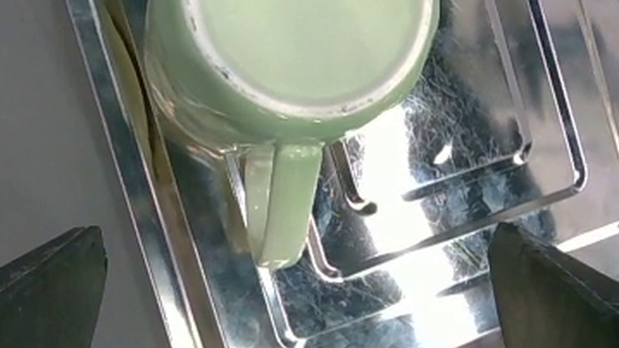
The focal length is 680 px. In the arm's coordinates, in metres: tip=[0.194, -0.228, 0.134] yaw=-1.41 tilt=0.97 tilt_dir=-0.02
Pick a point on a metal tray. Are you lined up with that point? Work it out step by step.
Metal tray: at (554, 118)
Spot straight below the gripper: (221, 228)
Offset right in the image ≈ 0.149 m
Offset up in the image ≈ 0.048 m
Image right, in the arm's axes = (cos(yaw), sin(yaw)) = (cos(-1.41), sin(-1.41)) = (0.160, -0.987)
Image up, in the arm's axes = (-sin(yaw), cos(yaw)) = (0.987, 0.160)
Move = offset right × image right + offset up × image up = 0.149 × (0.160, -0.987) + 0.048 × (0.987, 0.160) = (0.071, -0.139) m
Goal = tip + move = (0.194, -0.228) + (0.071, -0.139) = (0.265, -0.367) m
Distance to move = √(0.071² + (-0.139)²) = 0.156 m
Lined up (within 0.02 m)? 0.156 ≥ 0.02, so no
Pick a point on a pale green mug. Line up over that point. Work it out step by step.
Pale green mug: at (293, 2)
Spot straight below the gripper: (221, 228)
Offset right in the image ≈ 0.007 m
Offset up in the image ≈ 0.064 m
Image right, in the arm's axes = (cos(yaw), sin(yaw)) = (cos(-1.41), sin(-1.41)) = (0.160, -0.987)
Image up, in the arm's axes = (-sin(yaw), cos(yaw)) = (0.987, 0.160)
Move = offset right × image right + offset up × image up = 0.007 × (0.160, -0.987) + 0.064 × (0.987, 0.160) = (0.064, 0.003) m
Goal = tip + move = (0.194, -0.228) + (0.064, 0.003) = (0.258, -0.225) m
Distance to move = √(0.064² + 0.003²) = 0.064 m
Lined up before the move (within 0.02 m)? 0.064 ≥ 0.02, so no
